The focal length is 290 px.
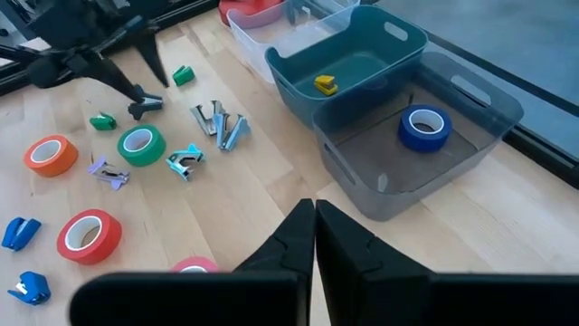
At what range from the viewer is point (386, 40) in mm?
464

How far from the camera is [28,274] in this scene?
1.079 feet

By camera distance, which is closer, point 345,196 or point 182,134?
point 345,196

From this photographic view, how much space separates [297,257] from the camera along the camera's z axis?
64 mm

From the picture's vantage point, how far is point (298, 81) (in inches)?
19.21

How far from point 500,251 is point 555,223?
0.235 ft

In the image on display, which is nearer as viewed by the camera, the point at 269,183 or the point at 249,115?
the point at 269,183

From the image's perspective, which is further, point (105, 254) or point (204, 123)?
point (204, 123)

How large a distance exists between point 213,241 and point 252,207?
61 mm

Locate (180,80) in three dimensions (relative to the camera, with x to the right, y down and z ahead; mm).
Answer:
(-194, -145, 522)

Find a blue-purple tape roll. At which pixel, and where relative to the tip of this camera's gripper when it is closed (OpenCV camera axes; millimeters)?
(425, 127), offset (173, -65, 285)

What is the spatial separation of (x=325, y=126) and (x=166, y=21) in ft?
1.61

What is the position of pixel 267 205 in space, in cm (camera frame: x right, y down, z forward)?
(-2.7, 5.4, 36.7)

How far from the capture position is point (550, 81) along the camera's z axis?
150.6 cm

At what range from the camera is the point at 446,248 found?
1.023ft

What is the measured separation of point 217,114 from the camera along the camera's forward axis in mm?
450

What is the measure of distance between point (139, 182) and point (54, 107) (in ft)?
0.93

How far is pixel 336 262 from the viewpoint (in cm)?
7.6
